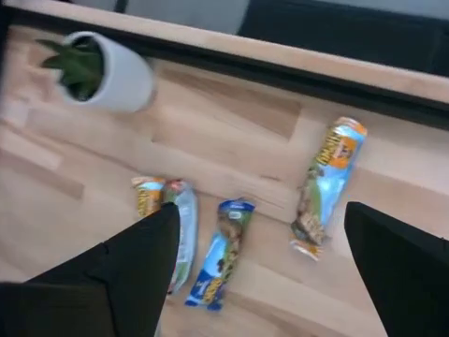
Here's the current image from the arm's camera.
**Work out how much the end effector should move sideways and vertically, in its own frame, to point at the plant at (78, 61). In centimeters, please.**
It's 17.1 centimeters to the left and 4.8 centimeters up.

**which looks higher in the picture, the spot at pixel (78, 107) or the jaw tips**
The spot at pixel (78, 107) is higher in the picture.

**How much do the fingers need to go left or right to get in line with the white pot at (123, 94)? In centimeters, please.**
I'd say 13.8 centimeters to the left.

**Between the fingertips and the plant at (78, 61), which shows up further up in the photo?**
The plant at (78, 61) is further up in the photo.

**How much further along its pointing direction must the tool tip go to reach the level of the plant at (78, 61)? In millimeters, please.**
Close to 217 millimeters.

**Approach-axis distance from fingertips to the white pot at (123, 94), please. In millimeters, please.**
239 millimeters.

